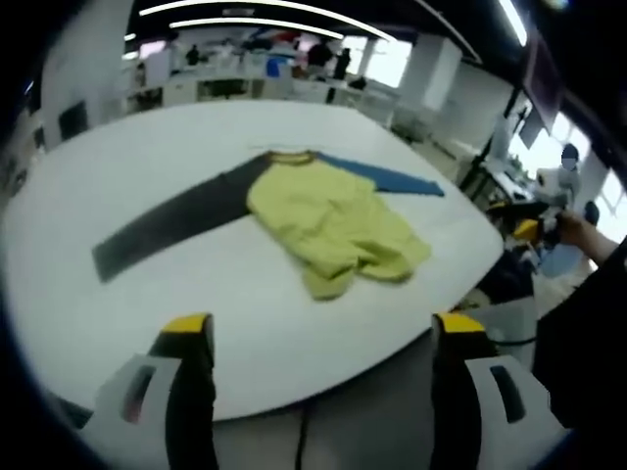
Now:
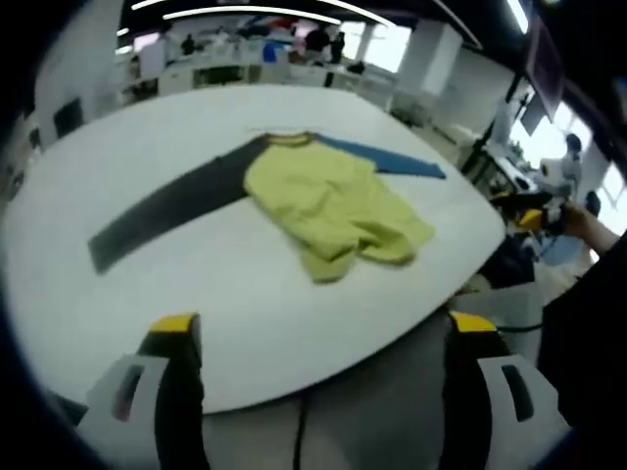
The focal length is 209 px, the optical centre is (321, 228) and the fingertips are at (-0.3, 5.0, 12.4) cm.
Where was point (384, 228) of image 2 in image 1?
[383, 248]
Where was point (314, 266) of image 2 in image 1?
[314, 284]
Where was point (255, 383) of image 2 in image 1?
[258, 392]
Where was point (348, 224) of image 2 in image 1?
[348, 244]
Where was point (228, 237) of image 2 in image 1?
[231, 254]
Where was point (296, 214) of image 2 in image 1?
[298, 234]
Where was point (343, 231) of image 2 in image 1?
[343, 250]
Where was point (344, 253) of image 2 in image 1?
[344, 271]
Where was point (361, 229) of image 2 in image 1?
[360, 248]
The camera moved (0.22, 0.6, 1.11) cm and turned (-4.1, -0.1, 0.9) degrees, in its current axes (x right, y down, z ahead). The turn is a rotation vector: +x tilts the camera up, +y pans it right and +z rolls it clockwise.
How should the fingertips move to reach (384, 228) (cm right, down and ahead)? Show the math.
In image 1: (383, 248)
Lens distortion: small
With the camera's turn undone = (383, 248) rotated by (4.1, 0.1, -0.9) degrees = (383, 232)
Parallax in y = 232 - 228 = 4 px, too small to triangulate
Depth by eye: about 32.2 cm
Right of the camera: about 10.0 cm
Down from the camera: about 0.0 cm
Offset = (right, down, depth) - fingertips = (10.0, 0.0, 32.2) - (-0.3, 5.0, 12.4) = (10.3, -5.0, 19.8) cm
Between the fingers? no
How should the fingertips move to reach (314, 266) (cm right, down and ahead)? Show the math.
In image 1: (314, 284)
Lens distortion: small
With the camera's turn undone = (314, 284) rotated by (4.1, 0.1, -0.9) degrees = (315, 268)
Parallax in y = 268 - 266 = 2 px, too small to triangulate
Depth by eye: about 27.7 cm
Right of the camera = (x - centre x) * depth / focal length = (314 - 321) * 27.7 / 209 = -0.9 cm
Down from the camera = (y - centre y) * depth / focal length = (266 - 228) * 27.7 / 209 = 5.0 cm
Offset = (right, down, depth) - fingertips = (-0.9, 5.0, 27.7) - (-0.3, 5.0, 12.4) = (-0.6, 0.0, 15.3) cm
Between the fingers? no
